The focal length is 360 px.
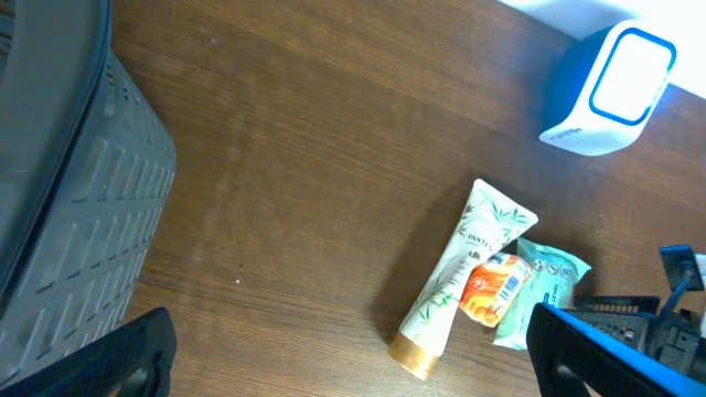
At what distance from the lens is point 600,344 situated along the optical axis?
0.225ft

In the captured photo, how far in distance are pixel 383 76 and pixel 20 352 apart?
14.21 inches

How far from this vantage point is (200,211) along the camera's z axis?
1.163 feet

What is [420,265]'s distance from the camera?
40.1 cm

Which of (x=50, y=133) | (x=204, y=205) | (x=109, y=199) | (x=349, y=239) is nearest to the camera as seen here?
(x=50, y=133)

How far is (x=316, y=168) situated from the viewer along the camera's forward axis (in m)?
0.378

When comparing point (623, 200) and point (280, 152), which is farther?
point (623, 200)

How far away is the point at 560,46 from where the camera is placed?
44.0cm

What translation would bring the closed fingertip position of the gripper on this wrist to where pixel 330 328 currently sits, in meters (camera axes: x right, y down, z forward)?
(-0.024, 0.102, 0.284)

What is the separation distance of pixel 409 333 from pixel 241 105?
28.7cm

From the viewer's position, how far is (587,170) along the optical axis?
0.447 m

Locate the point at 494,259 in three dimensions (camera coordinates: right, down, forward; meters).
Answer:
(0.147, 0.062, 0.374)

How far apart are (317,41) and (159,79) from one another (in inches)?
6.42

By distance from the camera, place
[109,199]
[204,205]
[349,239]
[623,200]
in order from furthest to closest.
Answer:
1. [623,200]
2. [349,239]
3. [204,205]
4. [109,199]

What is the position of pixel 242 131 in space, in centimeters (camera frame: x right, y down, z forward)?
(-11.4, -7.0, 36.4)

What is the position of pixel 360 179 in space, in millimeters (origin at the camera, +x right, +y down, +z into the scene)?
(7, -23, 388)

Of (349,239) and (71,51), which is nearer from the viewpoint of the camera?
(71,51)

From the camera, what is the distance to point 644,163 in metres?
0.465

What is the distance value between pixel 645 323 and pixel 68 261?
408mm

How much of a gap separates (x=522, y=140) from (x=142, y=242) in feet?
1.354

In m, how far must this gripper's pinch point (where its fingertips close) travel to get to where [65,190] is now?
0.115

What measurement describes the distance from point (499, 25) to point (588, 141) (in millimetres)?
171

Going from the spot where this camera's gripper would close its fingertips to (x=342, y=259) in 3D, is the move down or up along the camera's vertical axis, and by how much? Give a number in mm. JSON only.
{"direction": "down", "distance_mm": 30}

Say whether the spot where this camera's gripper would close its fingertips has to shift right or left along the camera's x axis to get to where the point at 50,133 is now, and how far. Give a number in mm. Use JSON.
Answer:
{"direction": "left", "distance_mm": 74}

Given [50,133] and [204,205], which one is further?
[204,205]

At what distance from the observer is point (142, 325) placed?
0.084 meters

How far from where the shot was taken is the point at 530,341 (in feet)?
0.307
